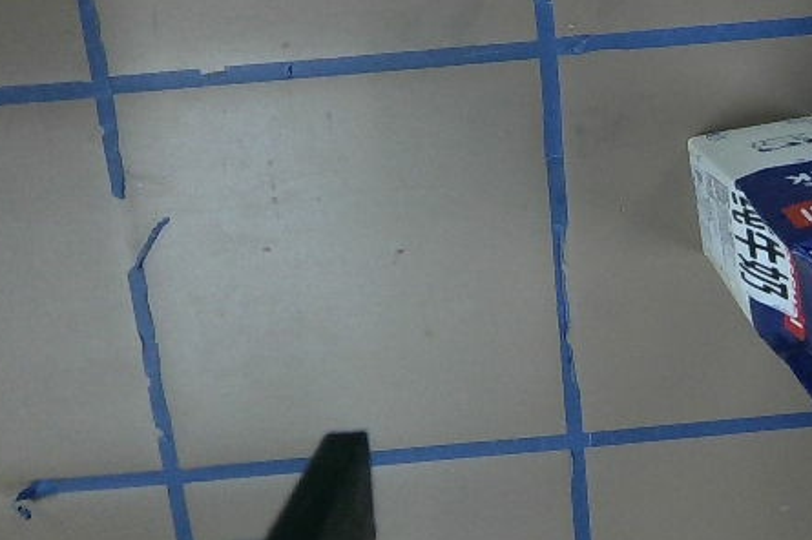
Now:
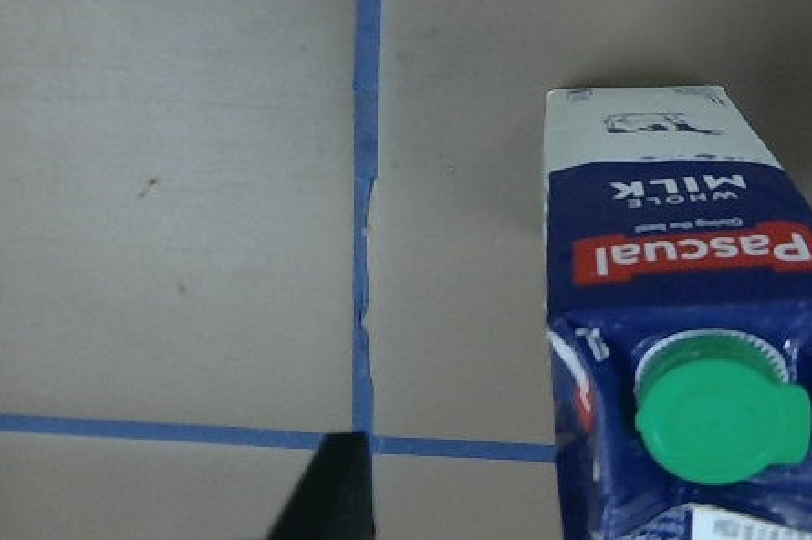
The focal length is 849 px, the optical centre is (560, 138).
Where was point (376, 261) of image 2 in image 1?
[573, 289]
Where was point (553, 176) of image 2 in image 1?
[740, 181]
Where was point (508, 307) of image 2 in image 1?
[677, 311]
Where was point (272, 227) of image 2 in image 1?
[492, 273]
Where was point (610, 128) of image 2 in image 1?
[759, 149]
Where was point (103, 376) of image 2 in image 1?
[367, 416]
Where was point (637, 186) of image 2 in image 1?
[804, 175]
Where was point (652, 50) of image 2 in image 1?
[761, 96]
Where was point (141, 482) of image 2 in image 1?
[400, 503]
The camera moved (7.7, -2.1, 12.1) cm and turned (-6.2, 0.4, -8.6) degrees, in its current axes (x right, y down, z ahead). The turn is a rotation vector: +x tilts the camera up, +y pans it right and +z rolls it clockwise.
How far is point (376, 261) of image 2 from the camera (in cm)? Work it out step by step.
Match in image 1: (573, 289)
Lens distortion: small
Corrected for the turn = (573, 289) rotated by (6.2, -0.4, 8.6) degrees = (551, 196)
Disparity in x = 551 - 376 = 175 px
Pixels from centre = 551 - 560 = -9 px
Depth = (focal length * move right - pixels from centre * move ahead) / disparity = (849 * 7.7 - (-9) * 12.1) / 175 = (6537.3 - (-108.9)) / 175 = 6646.2 / 175 = 38.0 cm
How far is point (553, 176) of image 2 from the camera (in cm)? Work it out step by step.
Match in image 1: (740, 181)
Lens distortion: small
Corrected for the turn = (740, 181) rotated by (6.2, -0.4, 8.6) degrees = (732, 115)
Disparity in x = 732 - 553 = 179 px
Pixels from centre = 732 - 560 = 172 px
Depth = (focal length * move right - pixels from centre * move ahead) / disparity = (849 * 7.7 - 172 * 12.1) / 179 = (6537.3 - 2081.2) / 179 = 4456.1 / 179 = 24.9 cm
